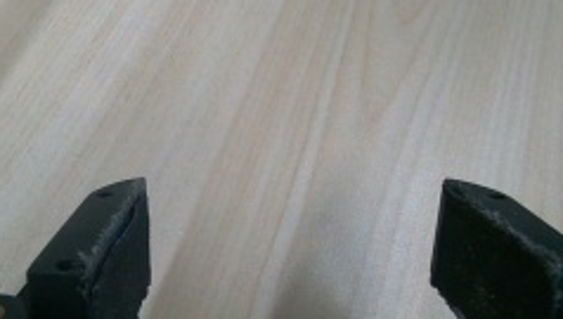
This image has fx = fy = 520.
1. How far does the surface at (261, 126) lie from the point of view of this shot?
Roughly 14.6 cm.
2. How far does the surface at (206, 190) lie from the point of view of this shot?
Roughly 13.4 cm.
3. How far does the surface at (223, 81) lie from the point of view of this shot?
Roughly 14.9 cm.
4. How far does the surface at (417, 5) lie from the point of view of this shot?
Roughly 17.8 cm.
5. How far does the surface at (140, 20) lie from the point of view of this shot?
Roughly 15.2 cm.
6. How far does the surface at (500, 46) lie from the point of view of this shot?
Roughly 17.8 cm.
